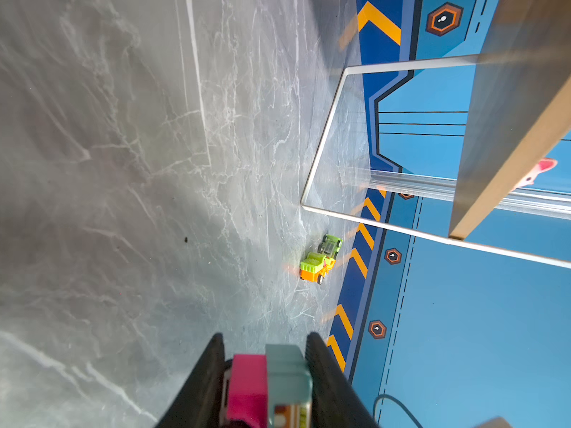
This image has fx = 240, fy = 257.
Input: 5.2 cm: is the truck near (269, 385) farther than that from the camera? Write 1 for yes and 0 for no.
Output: 1
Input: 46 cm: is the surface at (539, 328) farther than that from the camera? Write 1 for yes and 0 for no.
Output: 1
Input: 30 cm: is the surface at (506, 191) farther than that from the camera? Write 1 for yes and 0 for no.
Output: 0
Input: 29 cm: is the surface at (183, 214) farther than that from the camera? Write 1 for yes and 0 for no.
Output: 0
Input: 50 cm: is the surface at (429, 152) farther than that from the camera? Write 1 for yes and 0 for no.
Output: 1
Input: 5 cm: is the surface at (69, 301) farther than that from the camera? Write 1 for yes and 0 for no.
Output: 1
